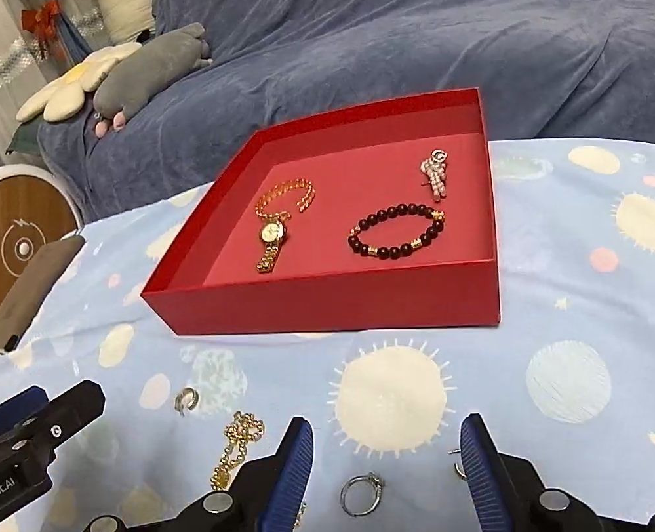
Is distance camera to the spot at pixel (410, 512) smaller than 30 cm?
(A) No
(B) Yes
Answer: B
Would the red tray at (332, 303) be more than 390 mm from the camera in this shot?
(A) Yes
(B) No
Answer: B
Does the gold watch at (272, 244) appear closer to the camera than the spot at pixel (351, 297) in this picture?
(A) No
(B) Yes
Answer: A
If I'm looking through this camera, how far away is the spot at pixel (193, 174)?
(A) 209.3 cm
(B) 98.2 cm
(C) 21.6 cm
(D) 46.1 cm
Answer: B
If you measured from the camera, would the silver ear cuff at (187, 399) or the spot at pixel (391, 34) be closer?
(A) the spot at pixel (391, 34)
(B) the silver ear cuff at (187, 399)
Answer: B
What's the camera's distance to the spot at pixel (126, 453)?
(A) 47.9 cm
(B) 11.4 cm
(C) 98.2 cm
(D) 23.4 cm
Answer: D
